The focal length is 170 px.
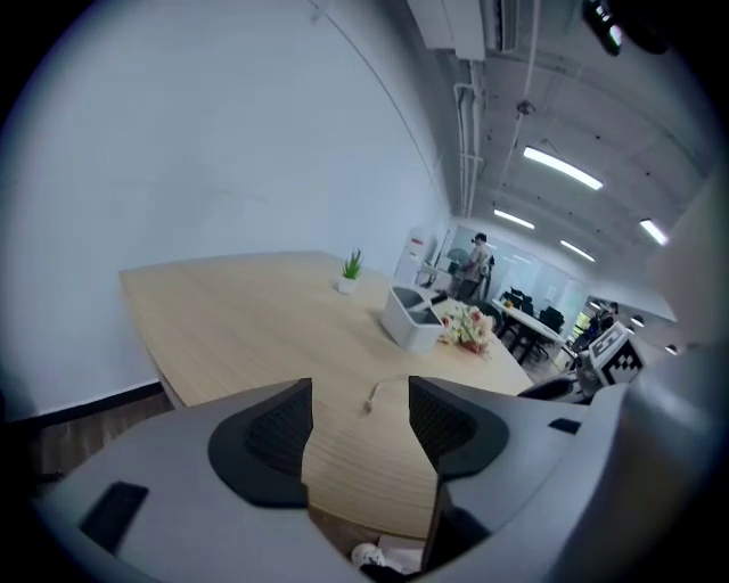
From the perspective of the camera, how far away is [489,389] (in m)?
0.264

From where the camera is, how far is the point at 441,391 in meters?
0.069

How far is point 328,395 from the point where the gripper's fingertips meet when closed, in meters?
0.113

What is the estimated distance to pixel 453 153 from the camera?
8.865 feet

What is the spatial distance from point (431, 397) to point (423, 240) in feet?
9.295

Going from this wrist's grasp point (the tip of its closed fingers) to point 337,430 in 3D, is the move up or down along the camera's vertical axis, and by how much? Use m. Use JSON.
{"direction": "down", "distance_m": 0.087}

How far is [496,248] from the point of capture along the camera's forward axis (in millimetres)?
4113

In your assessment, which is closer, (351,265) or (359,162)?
(351,265)

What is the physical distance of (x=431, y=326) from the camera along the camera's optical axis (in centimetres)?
31.5

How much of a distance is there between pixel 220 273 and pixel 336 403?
1.391ft

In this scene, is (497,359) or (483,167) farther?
(483,167)

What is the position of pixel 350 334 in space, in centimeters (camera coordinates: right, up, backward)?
(-2.4, -7.8, -32.3)

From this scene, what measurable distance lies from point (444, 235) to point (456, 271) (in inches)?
76.30

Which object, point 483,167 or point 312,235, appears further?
point 483,167

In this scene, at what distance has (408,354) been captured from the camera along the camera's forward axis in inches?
12.39

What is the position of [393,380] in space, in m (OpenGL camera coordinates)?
(0.046, -0.131, -0.240)

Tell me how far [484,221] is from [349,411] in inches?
227.23

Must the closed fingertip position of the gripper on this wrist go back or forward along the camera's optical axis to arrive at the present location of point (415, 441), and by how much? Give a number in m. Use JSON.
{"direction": "forward", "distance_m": 0.043}

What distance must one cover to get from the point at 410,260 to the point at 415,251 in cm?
16.3

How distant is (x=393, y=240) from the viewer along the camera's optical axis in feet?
7.211

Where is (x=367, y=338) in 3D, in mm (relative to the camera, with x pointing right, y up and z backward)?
(9, -87, -325)

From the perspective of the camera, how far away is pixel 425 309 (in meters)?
0.380

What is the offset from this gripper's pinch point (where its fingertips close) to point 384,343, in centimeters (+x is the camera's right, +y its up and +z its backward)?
(3.5, -4.5, -21.9)

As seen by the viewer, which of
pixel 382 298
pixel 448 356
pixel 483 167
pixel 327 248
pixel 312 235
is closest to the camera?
pixel 448 356

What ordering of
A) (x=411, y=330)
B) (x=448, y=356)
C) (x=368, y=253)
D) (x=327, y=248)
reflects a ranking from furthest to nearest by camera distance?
(x=368, y=253)
(x=327, y=248)
(x=448, y=356)
(x=411, y=330)

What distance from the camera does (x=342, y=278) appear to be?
0.498 metres

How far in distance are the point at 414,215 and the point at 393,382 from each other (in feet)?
8.751
